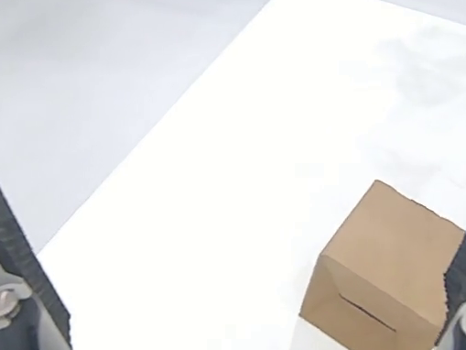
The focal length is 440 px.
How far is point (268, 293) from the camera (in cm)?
32.4
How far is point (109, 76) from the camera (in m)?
1.513
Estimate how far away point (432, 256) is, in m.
0.262
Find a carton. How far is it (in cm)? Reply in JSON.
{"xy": [387, 288], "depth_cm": 24.3}
